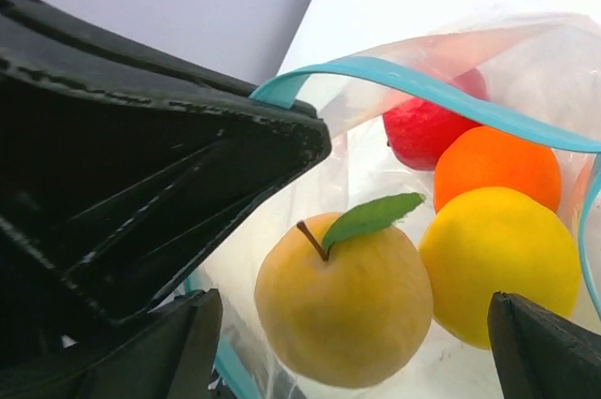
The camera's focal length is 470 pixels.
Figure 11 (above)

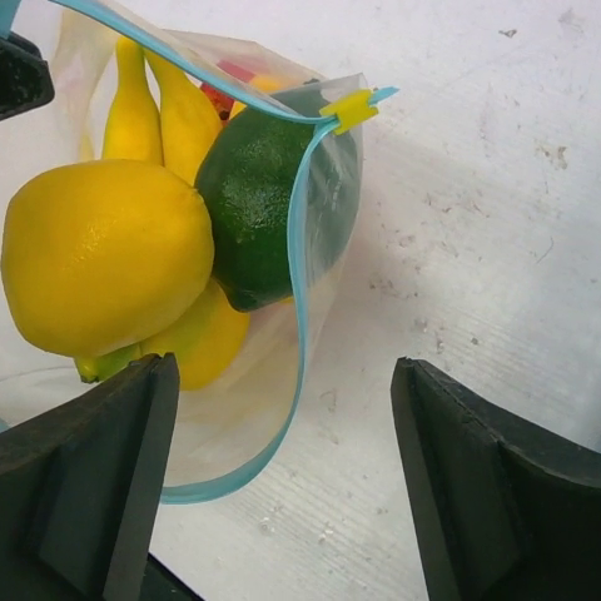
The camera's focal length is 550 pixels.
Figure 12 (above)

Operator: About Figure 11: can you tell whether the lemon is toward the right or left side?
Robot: right
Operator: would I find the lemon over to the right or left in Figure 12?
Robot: left
